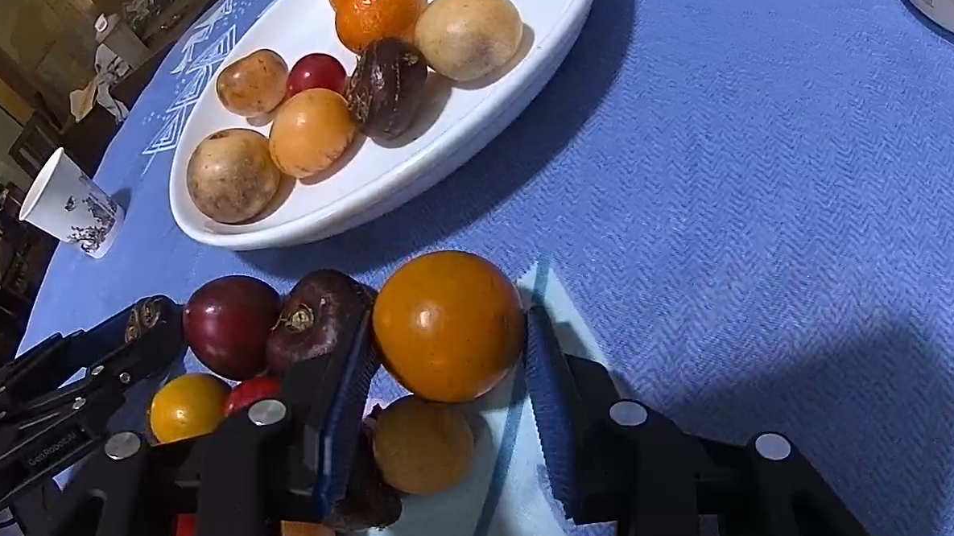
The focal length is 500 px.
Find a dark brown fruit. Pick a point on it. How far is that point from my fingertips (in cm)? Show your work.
Where the fingertips would meet: at (454, 331), depth ~ 12.9 cm
Dark brown fruit: at (386, 83), depth ~ 18.2 cm
Forward = object depth - fingertip depth = 18.2 - 12.9 = 5.3 cm
Right of the fingertips ~ -2.5 cm
Down from the fingertips ~ -7.8 cm
Straight-line distance = sqrt(forward**2 + right**2 + down**2) = sqrt(5.3**2 + (-2.5)**2 + (-7.8)**2) = 9.8 cm
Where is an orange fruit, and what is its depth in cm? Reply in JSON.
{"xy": [448, 327], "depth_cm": 10.7}
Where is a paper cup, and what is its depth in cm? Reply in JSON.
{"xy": [64, 203], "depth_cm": 31.0}
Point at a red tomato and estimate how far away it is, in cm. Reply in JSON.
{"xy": [319, 68], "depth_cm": 22.7}
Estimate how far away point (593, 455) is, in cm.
7.0
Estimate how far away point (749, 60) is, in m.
0.146
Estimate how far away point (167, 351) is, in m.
0.205
